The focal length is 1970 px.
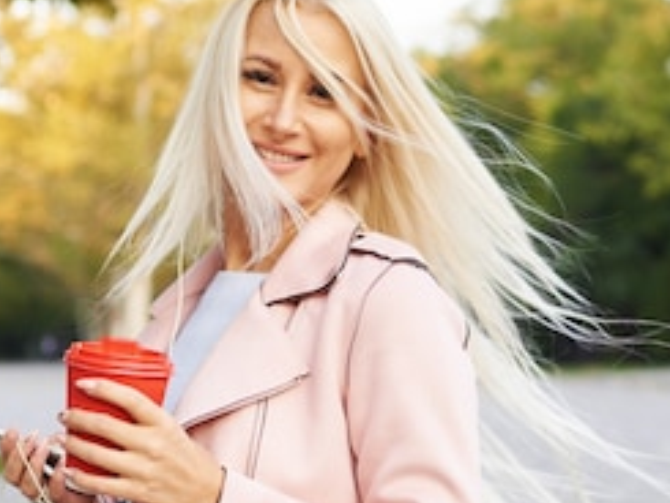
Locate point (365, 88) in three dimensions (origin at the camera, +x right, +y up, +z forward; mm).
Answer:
(36, 197, 2387)

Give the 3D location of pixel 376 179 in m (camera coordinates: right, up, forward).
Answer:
(0.05, 0.09, 2.45)

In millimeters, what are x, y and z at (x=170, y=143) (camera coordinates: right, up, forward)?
(-205, 135, 2467)

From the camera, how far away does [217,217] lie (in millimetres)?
2427

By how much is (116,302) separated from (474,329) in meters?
0.64

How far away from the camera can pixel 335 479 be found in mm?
2129

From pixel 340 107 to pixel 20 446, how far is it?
0.55 m

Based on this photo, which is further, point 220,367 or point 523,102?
point 523,102

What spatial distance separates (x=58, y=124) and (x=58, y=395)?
1268 cm

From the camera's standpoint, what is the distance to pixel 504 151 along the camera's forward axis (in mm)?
3068

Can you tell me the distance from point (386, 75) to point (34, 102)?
2143 cm

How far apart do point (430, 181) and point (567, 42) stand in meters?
51.7

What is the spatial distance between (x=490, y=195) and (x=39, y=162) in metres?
23.4

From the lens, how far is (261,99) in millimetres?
2376

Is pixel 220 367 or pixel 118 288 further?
pixel 118 288

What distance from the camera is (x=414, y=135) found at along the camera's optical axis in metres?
2.38

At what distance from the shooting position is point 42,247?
139 feet

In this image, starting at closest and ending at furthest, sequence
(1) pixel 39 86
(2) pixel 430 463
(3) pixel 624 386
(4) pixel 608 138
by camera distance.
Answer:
(2) pixel 430 463 → (1) pixel 39 86 → (3) pixel 624 386 → (4) pixel 608 138

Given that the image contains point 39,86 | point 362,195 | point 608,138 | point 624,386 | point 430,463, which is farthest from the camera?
point 608,138

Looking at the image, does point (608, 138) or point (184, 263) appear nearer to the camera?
point (184, 263)

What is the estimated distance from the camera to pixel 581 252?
130 inches

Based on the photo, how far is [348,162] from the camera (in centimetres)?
243

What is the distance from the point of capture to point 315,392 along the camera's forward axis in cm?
213
